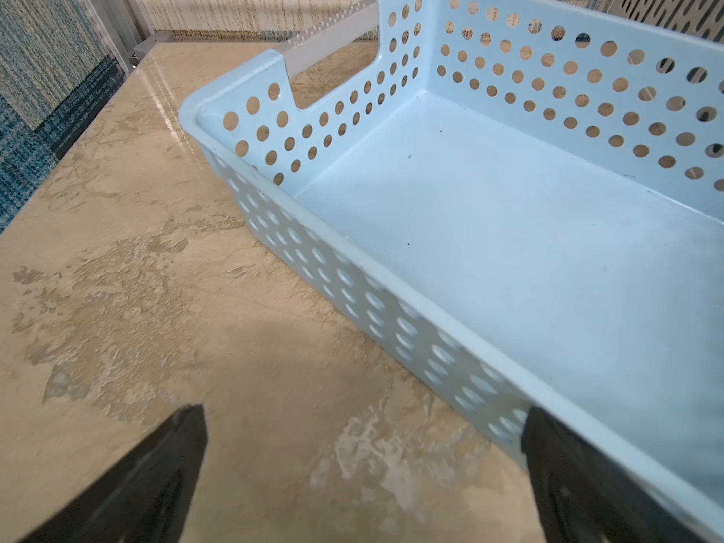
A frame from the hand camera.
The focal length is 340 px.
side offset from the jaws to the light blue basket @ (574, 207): Right: 0.131m.
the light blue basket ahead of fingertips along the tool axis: 0.137m.
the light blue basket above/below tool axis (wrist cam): Up: 0.003m.
